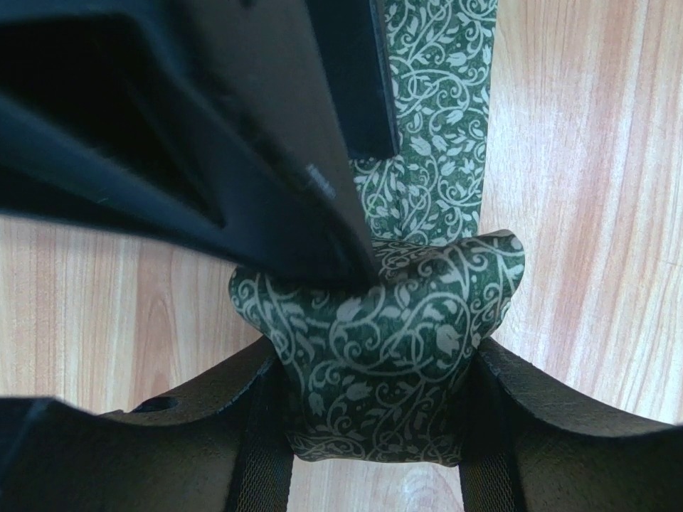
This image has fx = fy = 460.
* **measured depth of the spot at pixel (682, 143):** 14 cm
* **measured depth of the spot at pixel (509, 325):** 15 cm
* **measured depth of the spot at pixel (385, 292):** 10 cm
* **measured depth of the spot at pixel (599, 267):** 15 cm
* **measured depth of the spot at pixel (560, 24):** 14 cm
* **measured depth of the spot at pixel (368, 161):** 14 cm
